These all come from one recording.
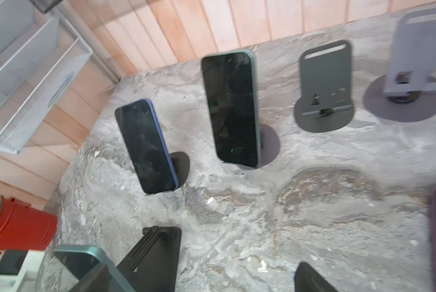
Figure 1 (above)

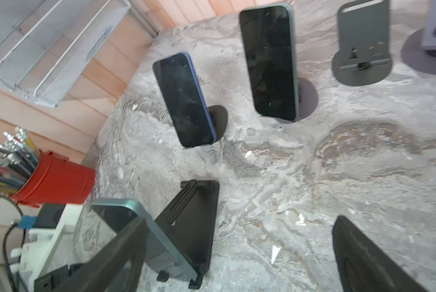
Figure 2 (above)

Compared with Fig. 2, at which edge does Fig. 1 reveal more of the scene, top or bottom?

top

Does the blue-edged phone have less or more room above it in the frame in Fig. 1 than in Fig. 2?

more

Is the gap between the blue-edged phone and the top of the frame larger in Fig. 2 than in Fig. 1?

no

